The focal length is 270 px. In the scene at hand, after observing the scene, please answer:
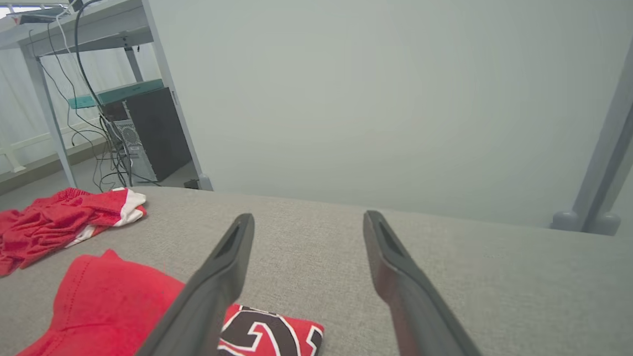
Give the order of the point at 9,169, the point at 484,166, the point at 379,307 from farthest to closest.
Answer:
the point at 9,169 > the point at 484,166 > the point at 379,307

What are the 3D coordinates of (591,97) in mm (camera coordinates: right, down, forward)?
(453, -133, 457)

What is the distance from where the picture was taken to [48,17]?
93.2 cm

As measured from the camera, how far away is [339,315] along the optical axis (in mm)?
211

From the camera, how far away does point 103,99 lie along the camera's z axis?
1120mm

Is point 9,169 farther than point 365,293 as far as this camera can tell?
Yes

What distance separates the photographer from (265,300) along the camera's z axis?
0.757ft

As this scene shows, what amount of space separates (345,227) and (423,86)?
0.364m

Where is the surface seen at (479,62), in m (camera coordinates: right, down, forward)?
(0.286, -0.202, 0.499)

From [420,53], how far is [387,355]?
1.693ft

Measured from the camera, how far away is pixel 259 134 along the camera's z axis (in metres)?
0.742

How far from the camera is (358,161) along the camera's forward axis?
2.187 ft

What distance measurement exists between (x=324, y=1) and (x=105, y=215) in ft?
1.762

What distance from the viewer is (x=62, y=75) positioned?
5.669 feet

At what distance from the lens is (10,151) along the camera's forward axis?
1.525m

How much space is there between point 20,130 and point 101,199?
6.415ft

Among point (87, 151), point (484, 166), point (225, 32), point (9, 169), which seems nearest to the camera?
point (484, 166)

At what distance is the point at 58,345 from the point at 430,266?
301 mm

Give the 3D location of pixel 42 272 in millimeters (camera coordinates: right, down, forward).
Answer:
(-327, 112, 295)

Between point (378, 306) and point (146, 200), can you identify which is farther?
point (146, 200)

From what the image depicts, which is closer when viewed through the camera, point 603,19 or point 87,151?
point 603,19

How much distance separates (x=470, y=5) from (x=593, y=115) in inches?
10.97

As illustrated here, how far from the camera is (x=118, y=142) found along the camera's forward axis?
1.277 m
